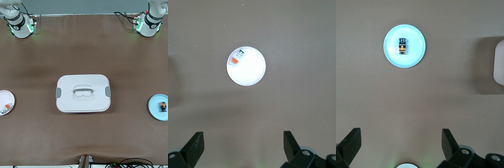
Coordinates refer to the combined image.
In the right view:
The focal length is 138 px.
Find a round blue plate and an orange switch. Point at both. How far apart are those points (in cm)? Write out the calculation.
Round blue plate: at (415, 50), depth ≈ 61.5 cm
Orange switch: at (402, 46), depth ≈ 59.1 cm
Difference across the image ≈ 6.2 cm
Depth difference = 61.5 − 59.1 = 2.4 cm
Straight-line distance = √(difference across the image² + depth difference²) = √(6.2² + 2.4²) = 6.6 cm
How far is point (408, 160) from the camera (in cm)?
72.0
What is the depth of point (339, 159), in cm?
9.3
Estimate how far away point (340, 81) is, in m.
0.665
